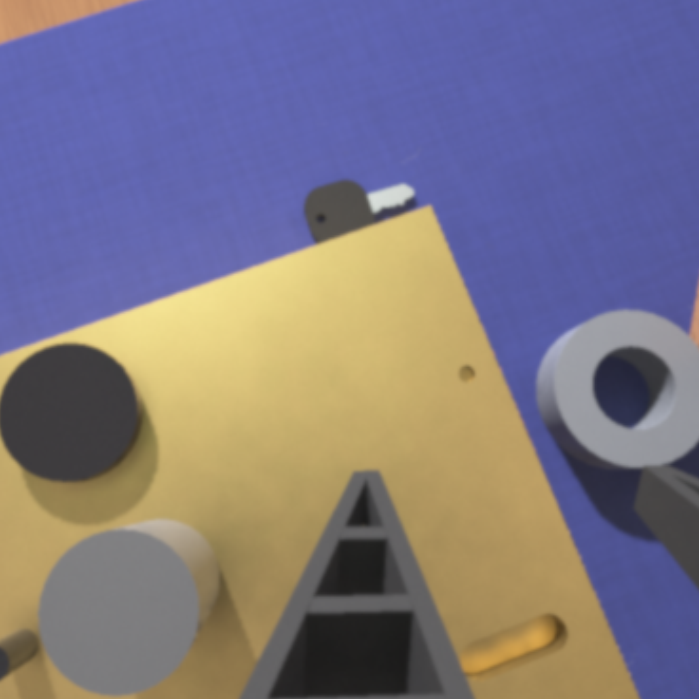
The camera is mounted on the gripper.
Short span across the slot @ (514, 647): 1.2 cm
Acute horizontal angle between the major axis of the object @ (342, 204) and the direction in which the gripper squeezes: 16°
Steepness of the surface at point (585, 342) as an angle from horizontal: 0°
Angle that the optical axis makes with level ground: 77°
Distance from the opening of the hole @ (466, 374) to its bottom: 0.3 cm
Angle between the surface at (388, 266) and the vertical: 90°
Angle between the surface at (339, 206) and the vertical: 90°
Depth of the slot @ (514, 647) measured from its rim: 0.9 cm
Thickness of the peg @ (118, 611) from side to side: 3.8 cm
